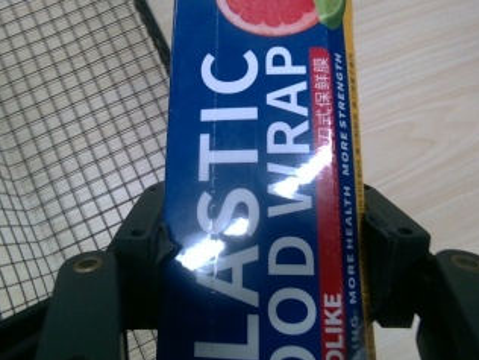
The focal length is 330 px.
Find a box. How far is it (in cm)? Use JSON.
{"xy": [266, 301], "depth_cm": 7.4}
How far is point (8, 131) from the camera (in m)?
0.263
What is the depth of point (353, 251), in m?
0.075
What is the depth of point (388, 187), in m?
0.267
